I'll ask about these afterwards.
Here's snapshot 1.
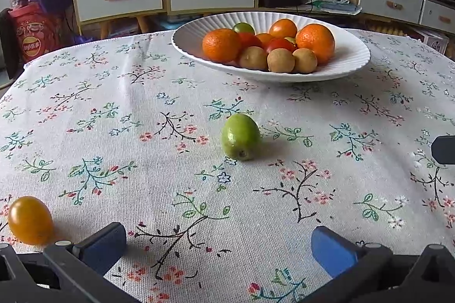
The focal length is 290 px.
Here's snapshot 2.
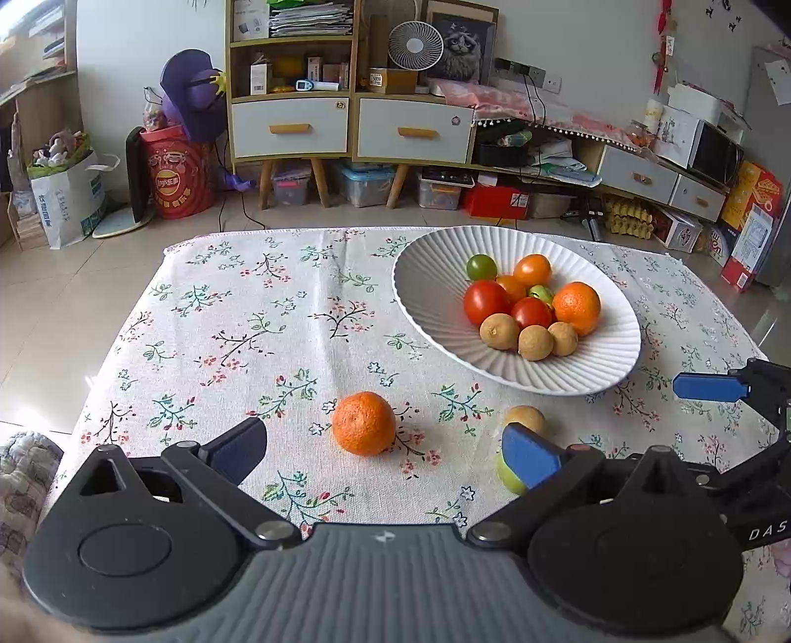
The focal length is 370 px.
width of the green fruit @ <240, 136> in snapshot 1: 0.027 m
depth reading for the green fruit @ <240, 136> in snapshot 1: 0.187 m
